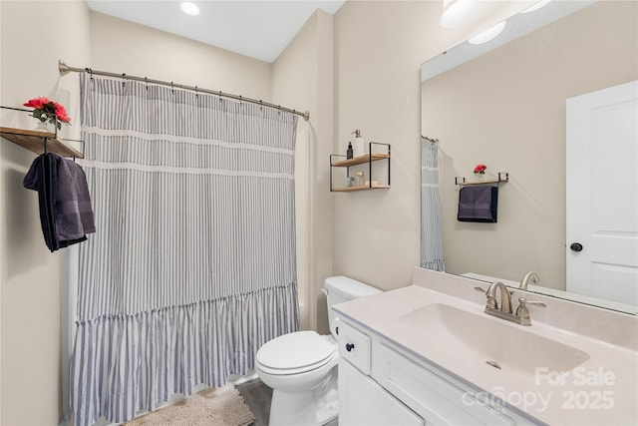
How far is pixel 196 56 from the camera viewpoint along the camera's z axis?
2391 mm

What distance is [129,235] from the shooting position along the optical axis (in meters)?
1.53

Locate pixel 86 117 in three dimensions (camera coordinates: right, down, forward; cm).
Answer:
(-129, -53, 147)

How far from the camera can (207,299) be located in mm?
1772

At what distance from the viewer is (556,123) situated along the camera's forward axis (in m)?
0.97

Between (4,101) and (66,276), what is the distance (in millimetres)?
1007

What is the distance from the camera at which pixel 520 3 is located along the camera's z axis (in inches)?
41.4

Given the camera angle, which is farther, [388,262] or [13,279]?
[388,262]

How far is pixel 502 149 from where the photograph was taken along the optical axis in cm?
111

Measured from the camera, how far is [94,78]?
4.95 feet

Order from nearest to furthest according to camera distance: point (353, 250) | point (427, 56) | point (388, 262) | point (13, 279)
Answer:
point (13, 279) → point (427, 56) → point (388, 262) → point (353, 250)

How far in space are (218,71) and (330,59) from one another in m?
1.11

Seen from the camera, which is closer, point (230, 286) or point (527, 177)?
point (527, 177)

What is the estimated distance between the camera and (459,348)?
1025 millimetres

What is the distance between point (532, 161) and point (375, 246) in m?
0.97

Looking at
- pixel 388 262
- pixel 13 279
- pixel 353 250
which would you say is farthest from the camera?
pixel 353 250

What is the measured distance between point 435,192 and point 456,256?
0.34 metres

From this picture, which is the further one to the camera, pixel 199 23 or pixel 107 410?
pixel 199 23

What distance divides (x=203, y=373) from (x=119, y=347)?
54 centimetres

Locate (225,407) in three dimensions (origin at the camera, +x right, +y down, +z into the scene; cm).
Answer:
(-60, 124, 169)

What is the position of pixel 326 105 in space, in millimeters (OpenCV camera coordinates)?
(60, -858, 2104)

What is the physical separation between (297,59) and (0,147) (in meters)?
2.03

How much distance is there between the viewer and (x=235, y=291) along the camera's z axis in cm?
187
